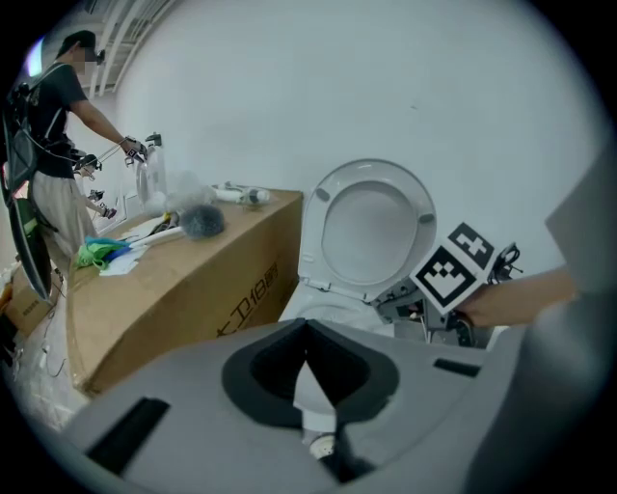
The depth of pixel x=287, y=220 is 53.9 centimeters.
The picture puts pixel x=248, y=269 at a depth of 38.1 centimeters.
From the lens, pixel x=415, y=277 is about 14.9 centimeters away.
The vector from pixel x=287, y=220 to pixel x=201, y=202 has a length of 31.1 centimeters.
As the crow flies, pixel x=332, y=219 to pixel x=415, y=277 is 27.6 centimeters.
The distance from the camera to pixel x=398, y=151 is 41.1 centimeters.
